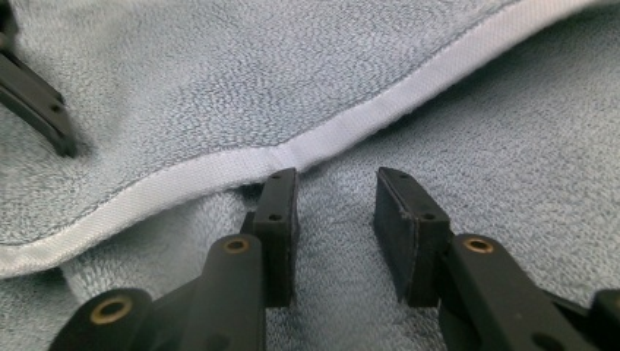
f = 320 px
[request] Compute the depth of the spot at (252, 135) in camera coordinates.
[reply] 133 mm
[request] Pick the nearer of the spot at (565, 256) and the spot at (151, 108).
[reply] the spot at (565, 256)
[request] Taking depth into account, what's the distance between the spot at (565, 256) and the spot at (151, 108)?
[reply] 179 mm
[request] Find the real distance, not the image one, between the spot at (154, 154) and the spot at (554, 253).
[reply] 153 mm
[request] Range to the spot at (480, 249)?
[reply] 69 mm
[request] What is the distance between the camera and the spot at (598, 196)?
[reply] 96 mm
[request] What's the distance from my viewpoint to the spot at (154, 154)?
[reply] 143 mm
